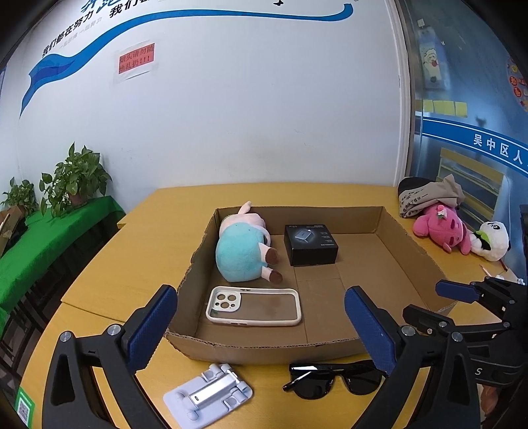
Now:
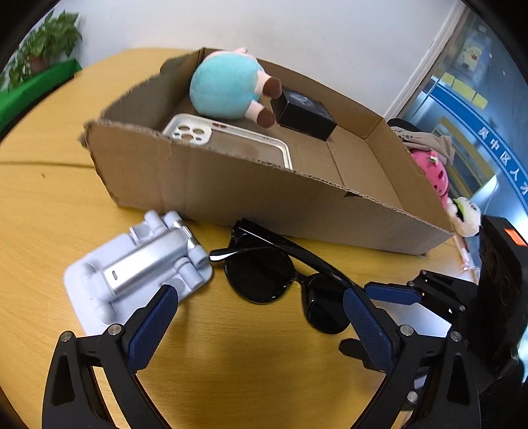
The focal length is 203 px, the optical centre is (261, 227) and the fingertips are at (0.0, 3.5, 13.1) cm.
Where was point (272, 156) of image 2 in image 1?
[288, 304]
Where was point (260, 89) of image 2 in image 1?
[264, 259]
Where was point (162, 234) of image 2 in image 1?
[221, 376]
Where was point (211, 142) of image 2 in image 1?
[242, 305]
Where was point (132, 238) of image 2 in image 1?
[203, 378]
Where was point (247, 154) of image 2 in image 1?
[268, 309]
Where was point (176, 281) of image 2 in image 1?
[231, 399]
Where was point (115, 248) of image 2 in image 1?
[194, 384]
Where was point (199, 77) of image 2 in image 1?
[219, 258]
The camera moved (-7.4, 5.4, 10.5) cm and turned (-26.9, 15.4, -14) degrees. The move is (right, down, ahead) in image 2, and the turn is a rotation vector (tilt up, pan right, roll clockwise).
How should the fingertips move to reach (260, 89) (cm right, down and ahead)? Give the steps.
In image 1: (264, 259)
Lens distortion: too large to triangulate
Depth by eye ≈ 19.8 cm
Right of the camera ≈ -0.1 cm
Down from the camera ≈ -16.1 cm
From the fingertips = (right, down, depth) - fingertips = (-0.1, -16.1, 19.8) - (0.0, 3.5, 13.1) = (-0.1, -19.6, 6.7) cm
Between the fingers? no
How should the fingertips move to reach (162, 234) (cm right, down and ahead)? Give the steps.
In image 1: (221, 376)
Lens distortion: too large to triangulate
Depth by eye ≈ 13.0 cm
Right of the camera ≈ -6.9 cm
Down from the camera ≈ 0.5 cm
From the fingertips = (right, down, depth) - fingertips = (-6.9, 0.5, 13.0) - (0.0, 3.5, 13.1) = (-6.9, -3.0, -0.1) cm
Between the fingers? no
